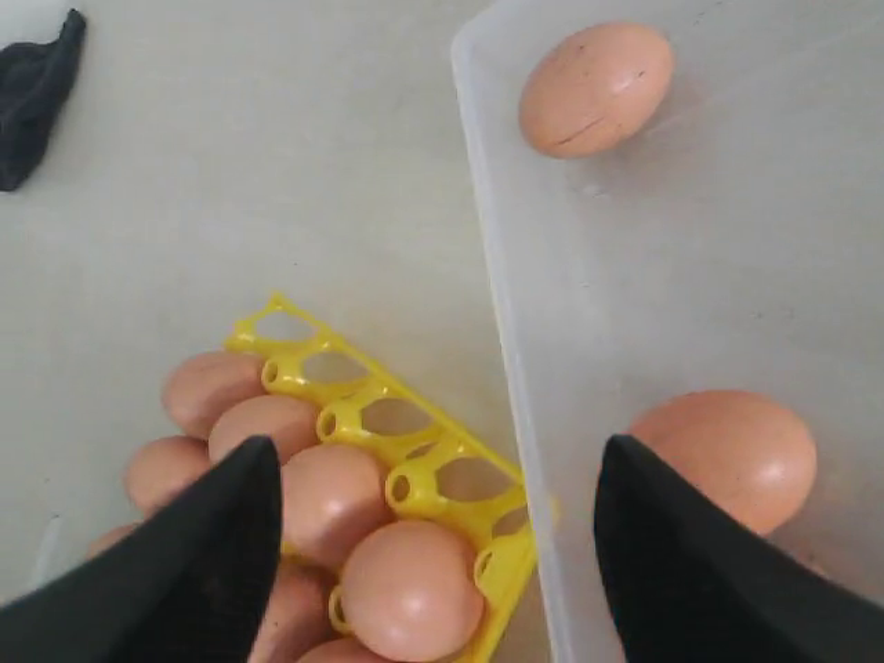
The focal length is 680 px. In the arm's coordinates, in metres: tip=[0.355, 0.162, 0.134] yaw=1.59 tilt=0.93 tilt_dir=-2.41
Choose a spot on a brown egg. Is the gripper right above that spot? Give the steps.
Brown egg: pixel (743, 449)
Where the gripper would land: (712, 501)
Gap right in the picture ≈ 0.023 m
Gap up in the picture ≈ 0.013 m
Picture right, in the arm's axes = (cos(yaw), sin(yaw)) = (cos(1.59), sin(1.59)) = (-0.019, 1.000)
Picture up, in the arm's axes = (-sin(yaw), cos(yaw)) = (-1.000, -0.019)
Move = gap right × picture right + gap up × picture up = 0.023 × (-0.019, 1.000) + 0.013 × (-1.000, -0.019) = (-0.013, 0.023) m
Goal = tip + move = (0.355, 0.162) + (-0.013, 0.023) = (0.342, 0.185) m
Length of the move = √((-0.013)² + 0.023²) = 0.026 m
Lined up (within 0.02 m)? 0.026 ≥ 0.02, so no
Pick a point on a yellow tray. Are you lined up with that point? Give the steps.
Yellow tray: pixel (412, 456)
Where the gripper would land: (712, 501)
Gap right in the picture ≈ -0.102 m
Gap up in the picture ≈ 0.015 m
Picture right, in the arm's axes = (cos(yaw), sin(yaw)) = (cos(1.59), sin(1.59)) = (-0.019, 1.000)
Picture up, in the arm's axes = (-sin(yaw), cos(yaw)) = (-1.000, -0.019)
Move = gap right × picture right + gap up × picture up = -0.102 × (-0.019, 1.000) + 0.015 × (-1.000, -0.019) = (-0.013, -0.102) m
Goal = tip + move = (0.355, 0.162) + (-0.013, -0.102) = (0.342, 0.060) m
Length of the move = √((-0.013)² + (-0.102)²) = 0.103 m
Lined up (within 0.02 m)? 0.103 ≥ 0.02, so no
